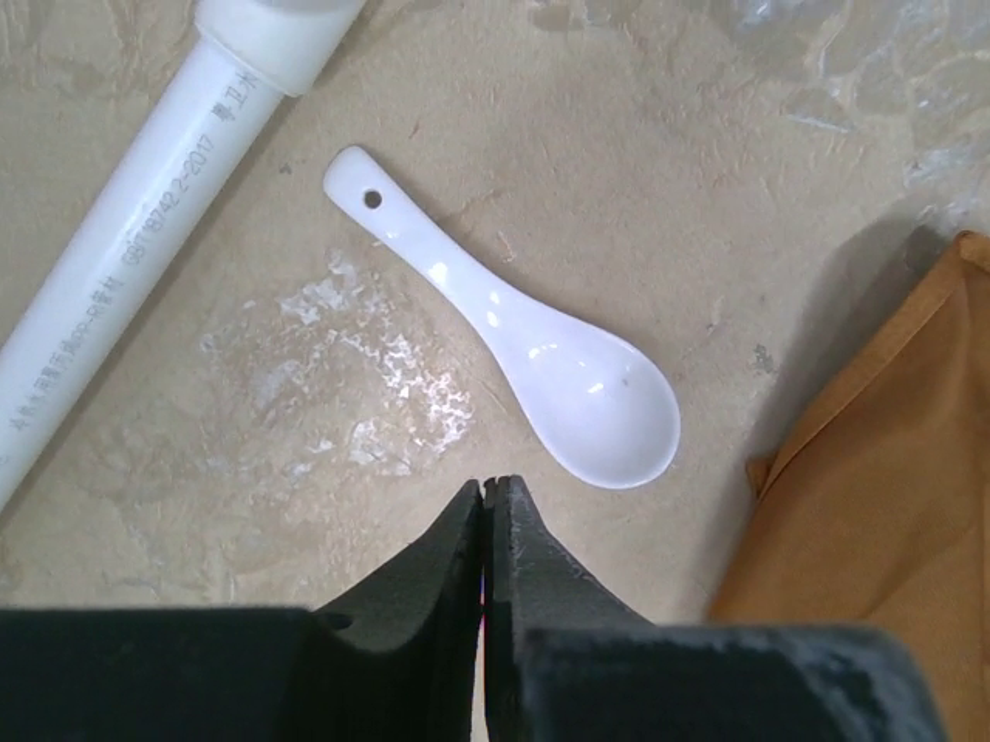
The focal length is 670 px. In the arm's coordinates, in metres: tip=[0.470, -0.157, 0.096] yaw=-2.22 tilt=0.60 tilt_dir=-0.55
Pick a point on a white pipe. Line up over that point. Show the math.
White pipe: at (217, 104)
Spot straight below the gripper: (518, 406)
Gap right in the picture ≈ -0.080 m
Gap up in the picture ≈ 0.089 m
Picture right, in the arm's axes = (cos(yaw), sin(yaw)) = (cos(-2.22), sin(-2.22)) = (-0.605, -0.797)
Picture up, in the arm's axes = (-sin(yaw), cos(yaw)) = (0.797, -0.605)
Move = gap right × picture right + gap up × picture up = -0.080 × (-0.605, -0.797) + 0.089 × (0.797, -0.605) = (0.119, 0.010) m
Target = tip + move = (0.470, -0.157) + (0.119, 0.010) = (0.589, -0.147) m
Distance to move = √(0.119² + 0.010²) = 0.119 m
Lined up to begin with (within 0.02 m)? 0.119 ≥ 0.02, so no
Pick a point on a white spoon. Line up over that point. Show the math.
White spoon: at (594, 393)
Spot straight below the gripper: (518, 406)
Gap right in the picture ≈ 0.024 m
Gap up in the picture ≈ 0.006 m
Picture right, in the arm's axes = (cos(yaw), sin(yaw)) = (cos(-2.22), sin(-2.22)) = (-0.605, -0.797)
Picture up, in the arm's axes = (-sin(yaw), cos(yaw)) = (0.797, -0.605)
Move = gap right × picture right + gap up × picture up = 0.024 × (-0.605, -0.797) + 0.006 × (0.797, -0.605) = (-0.010, -0.023) m
Target = tip + move = (0.470, -0.157) + (-0.010, -0.023) = (0.460, -0.180) m
Distance to move = √((-0.010)² + (-0.023)²) = 0.025 m
Lined up to begin with (within 0.02 m)? 0.025 ≥ 0.02, so no
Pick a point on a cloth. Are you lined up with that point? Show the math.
Cloth: at (964, 524)
Spot straight below the gripper: (518, 406)
Gap right in the picture ≈ 0.137 m
Gap up in the picture ≈ -0.029 m
Picture right, in the arm's axes = (cos(yaw), sin(yaw)) = (cos(-2.22), sin(-2.22)) = (-0.605, -0.797)
Picture up, in the arm's axes = (-sin(yaw), cos(yaw)) = (0.797, -0.605)
Move = gap right × picture right + gap up × picture up = 0.137 × (-0.605, -0.797) + (-0.029) × (0.797, -0.605) = (-0.106, -0.092) m
Target = tip + move = (0.470, -0.157) + (-0.106, -0.092) = (0.364, -0.249) m
Distance to move = √((-0.106)² + (-0.092)²) = 0.140 m
Lined up (within 0.02 m)? 0.140 ≥ 0.02, so no
